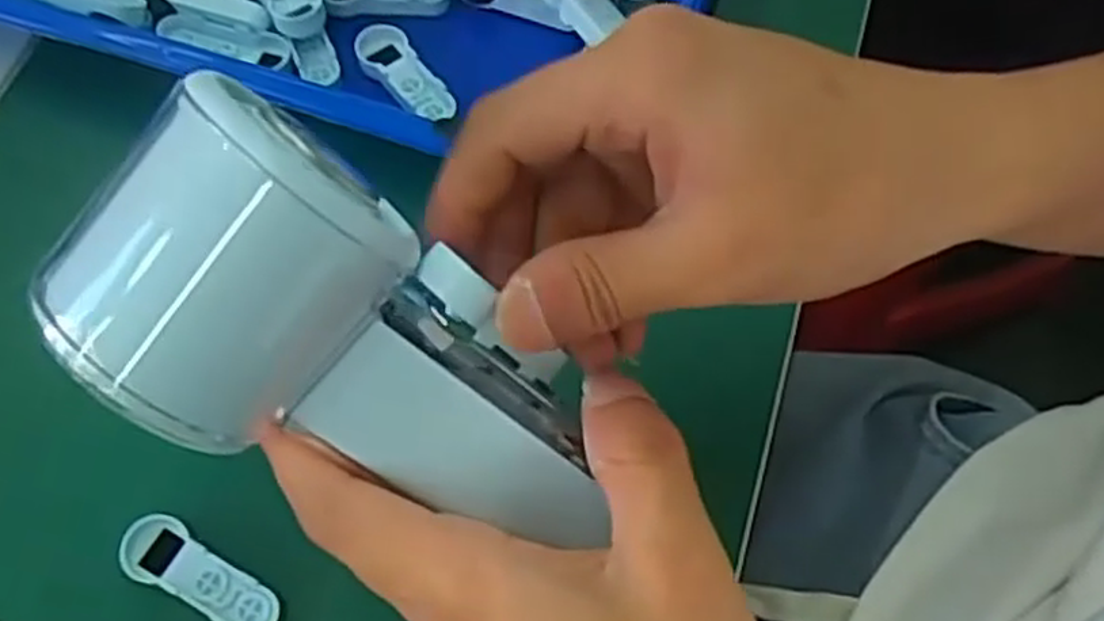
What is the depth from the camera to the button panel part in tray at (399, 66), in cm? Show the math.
Edge pixels: (365, 27), (440, 121)
Physical span across the view ≈ 4.4 cm
Span in pixels = √((440 − 365)² + (121 − 27)²) = 120 px
Focal length ≈ 970 px
Depth = focal length × physical span / span in pixels = 970 × 4.4 / 120 = 35.6 cm
